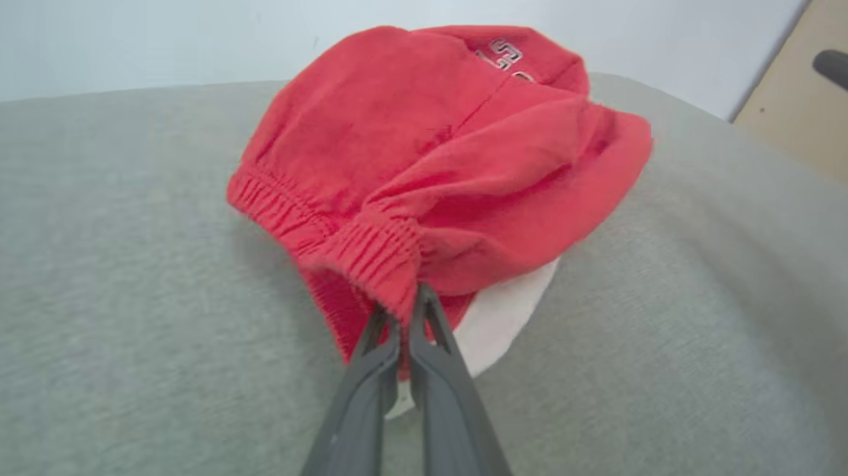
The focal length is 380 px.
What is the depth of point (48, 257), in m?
0.166
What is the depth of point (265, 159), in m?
0.160
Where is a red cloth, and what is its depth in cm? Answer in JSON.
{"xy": [439, 164], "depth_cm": 15.1}
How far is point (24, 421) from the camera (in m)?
0.123
